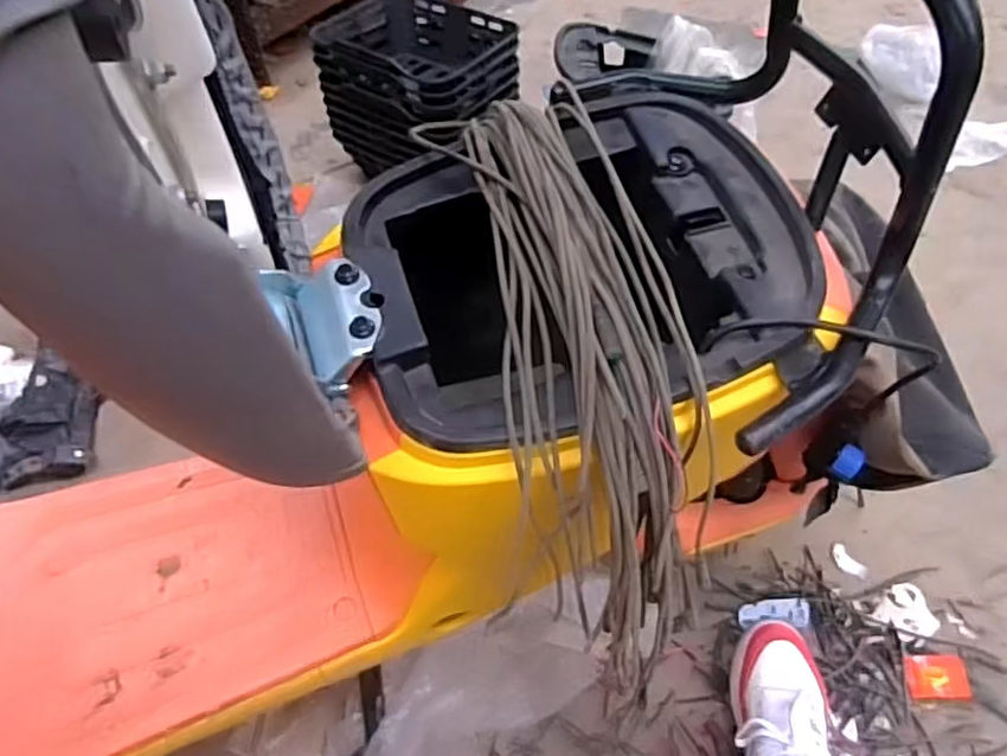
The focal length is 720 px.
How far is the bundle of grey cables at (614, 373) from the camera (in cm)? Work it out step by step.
Opposite edges: (480, 115), (643, 705)
Physical size ≈ 39.0 cm
Size in pixels = sqrt((643 - 480)^2 + (705 - 115)^2) = 612 px
Depth = focal length * physical size / size in pixels = 720 * 39.0 / 612 = 45.9 cm
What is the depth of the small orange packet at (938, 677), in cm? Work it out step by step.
Opposite edges: (904, 677), (969, 678)
Physical size ≈ 8.2 cm
Size in pixels = sqrt((969 - 904)^2 + (678 - 677)^2) = 65 px
Depth = focal length * physical size / size in pixels = 720 * 8.2 / 65 = 90.8 cm
